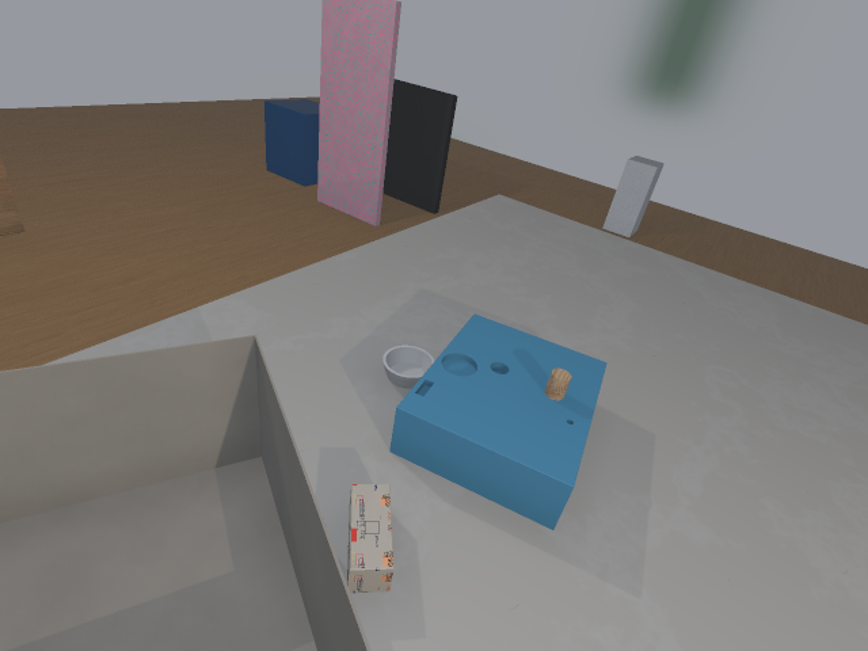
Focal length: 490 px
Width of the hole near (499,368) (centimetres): 2.1
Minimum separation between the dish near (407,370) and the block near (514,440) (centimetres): 1.0
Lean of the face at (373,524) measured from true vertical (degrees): 90
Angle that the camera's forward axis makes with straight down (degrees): 57
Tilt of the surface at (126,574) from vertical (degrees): 90
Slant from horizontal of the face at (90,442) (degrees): 90
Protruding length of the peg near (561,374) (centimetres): 2.6
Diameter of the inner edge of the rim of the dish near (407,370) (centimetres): 5.5
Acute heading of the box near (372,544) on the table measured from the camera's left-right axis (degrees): 83
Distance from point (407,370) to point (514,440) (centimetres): 18.9
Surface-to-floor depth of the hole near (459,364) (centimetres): 0.7
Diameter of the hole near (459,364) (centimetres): 3.9
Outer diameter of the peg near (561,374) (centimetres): 2.0
